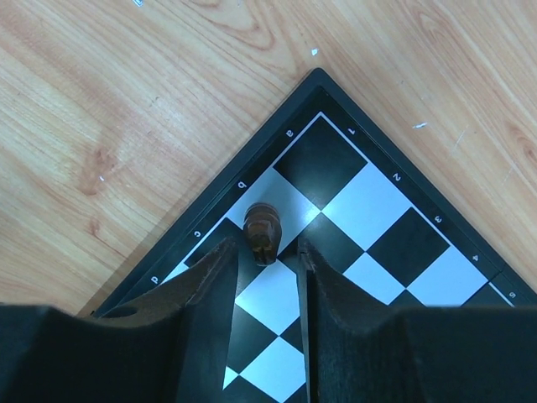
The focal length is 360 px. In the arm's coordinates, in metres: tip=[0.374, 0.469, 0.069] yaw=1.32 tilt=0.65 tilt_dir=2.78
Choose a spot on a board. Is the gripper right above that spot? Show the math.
Board: at (320, 165)
Spot straight below the gripper: (266, 246)
Error right in the image ≈ 0.026 m
Error up in the image ≈ 0.030 m
Image right, in the arm's axes = (cos(yaw), sin(yaw)) = (cos(1.32), sin(1.32)) = (0.248, 0.969)
Image up, in the arm's axes = (-sin(yaw), cos(yaw)) = (-0.969, 0.248)
Move = error right × image right + error up × image up = 0.026 × (0.248, 0.969) + 0.030 × (-0.969, 0.248) = (-0.023, 0.033) m
Target = tip + move = (0.374, 0.469) + (-0.023, 0.033) = (0.351, 0.502) m
Length of the move = √((-0.023)² + 0.033²) = 0.040 m
Lined up (within 0.02 m)? 0.040 ≥ 0.02, so no
